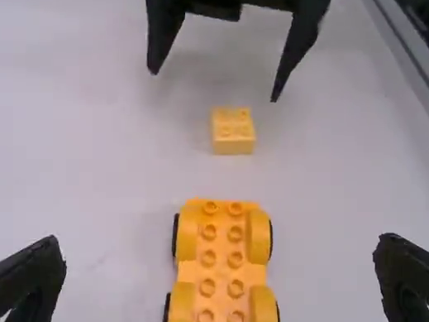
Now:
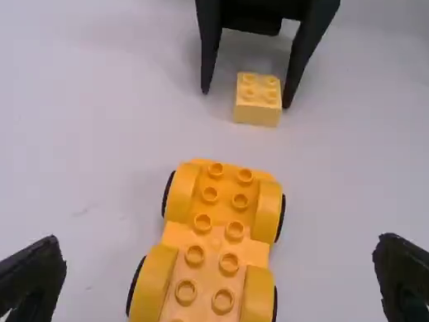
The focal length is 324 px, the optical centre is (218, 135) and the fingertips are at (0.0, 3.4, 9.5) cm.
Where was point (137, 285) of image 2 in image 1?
[170, 319]
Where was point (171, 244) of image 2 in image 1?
[187, 280]
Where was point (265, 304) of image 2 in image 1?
[271, 316]
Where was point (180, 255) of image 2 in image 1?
[196, 288]
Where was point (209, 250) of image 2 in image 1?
[218, 280]
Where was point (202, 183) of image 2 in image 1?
[202, 221]
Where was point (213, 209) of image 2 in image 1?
[215, 243]
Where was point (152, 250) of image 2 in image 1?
[174, 288]
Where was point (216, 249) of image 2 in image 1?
[224, 278]
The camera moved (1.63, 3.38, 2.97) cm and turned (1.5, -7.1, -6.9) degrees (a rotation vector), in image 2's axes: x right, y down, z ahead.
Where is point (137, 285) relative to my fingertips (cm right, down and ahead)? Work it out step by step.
In image 1: (170, 319)
Lens distortion: small
Without the rotation = (170, 319) rotated by (-1.5, 7.1, 6.9) degrees = (188, 323)
Disparity in x = 188 - 137 = 51 px
Pixels from centre = 188 - 218 = -30 px
Depth = (focal length * move right - pixels from centre * move ahead) / disparity = (324 * 1.63 - (-30) * 2.97) / 51 = (528.12 - (-89.1)) / 51 = 617.22 / 51 = 12.1 cm
Right of the camera = (x - centre x) * depth / focal length = (137 - 218) * 12.1 / 324 = -3.0 cm
Down from the camera = (y - centre y) * depth / focal length = (285 - 135) * 12.1 / 324 = 5.6 cm
Offset = (right, down, depth) - fingertips = (-3.0, 5.6, 12.1) - (0.0, 3.4, 9.5) = (-3.0, 2.2, 2.6) cm
Would the fingertips close on that exact spot? no
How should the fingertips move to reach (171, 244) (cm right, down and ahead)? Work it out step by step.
In image 1: (187, 280)
Lens distortion: small
Without the rotation = (187, 280) rotated by (-1.5, 7.1, 6.9) degrees = (209, 287)
Disparity in y = 287 - 244 = 43 px
Pixels from centre = 287 - 135 = 152 px
Depth = (focal length * move down - pixels from centre * move ahead) / disparity = (324 * 3.38 - 152 * 2.97) / 43 = (1095.12 - 451.44) / 43 = 643.68 / 43 = 15.0 cm
Right of the camera = (x - centre x) * depth / focal length = (171 - 218) * 15.0 / 324 = -2.2 cm
Down from the camera = (y - centre y) * depth / focal length = (244 - 135) * 15.0 / 324 = 5.0 cm
Offset = (right, down, depth) - fingertips = (-2.2, 5.0, 15.0) - (0.0, 3.4, 9.5) = (-2.2, 1.6, 5.5) cm
Would the fingertips close on that exact spot? no
